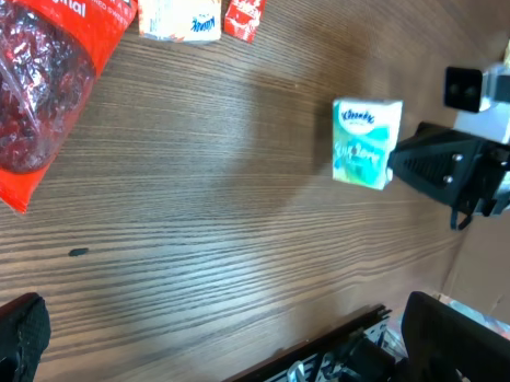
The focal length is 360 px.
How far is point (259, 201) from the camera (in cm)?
35.2
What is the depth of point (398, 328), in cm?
72.6
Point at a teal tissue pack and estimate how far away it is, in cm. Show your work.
Position in the image: (364, 118)
Opposite edges: (363, 185), (368, 100)
Apparent size = √((368 − 363)² + (185 − 100)²) = 85 px
Physical size ≈ 7.9 cm
Depth = focal length × physical size / apparent size = 360 × 7.9 / 85 = 33.5 cm
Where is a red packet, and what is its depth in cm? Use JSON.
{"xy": [245, 9], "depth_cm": 25.9}
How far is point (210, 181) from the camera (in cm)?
30.1
